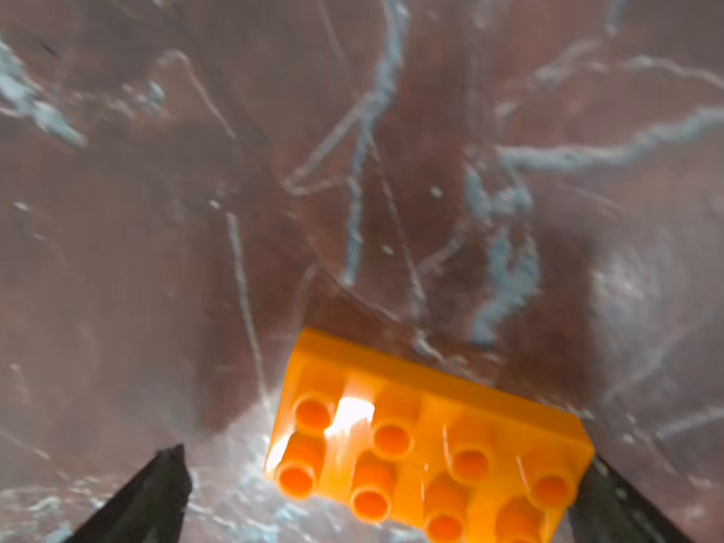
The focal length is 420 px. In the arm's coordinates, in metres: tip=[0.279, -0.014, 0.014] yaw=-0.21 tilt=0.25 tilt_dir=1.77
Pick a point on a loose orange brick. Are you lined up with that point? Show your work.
Loose orange brick: at (424, 460)
Spot straight below the gripper: (374, 470)
Error right in the picture ≈ 0.011 m
Error up in the picture ≈ 0.010 m
Picture right, in the arm's axes = (cos(yaw), sin(yaw)) = (cos(-0.21), sin(-0.21)) = (0.978, -0.208)
Picture up, in the arm's axes = (-sin(yaw), cos(yaw)) = (0.208, 0.978)
Move = error right * picture right + error up * picture up = 0.011 * (0.978, -0.208) + 0.010 * (0.208, 0.978) = (0.013, 0.007) m
New position = tip + move = (0.279, -0.014) + (0.013, 0.007) = (0.292, -0.007) m
Length of the move = sqrt(0.013^2 + 0.007^2) = 0.015 m
Lined up (within 0.02 m)? 0.015 < 0.02, so yes
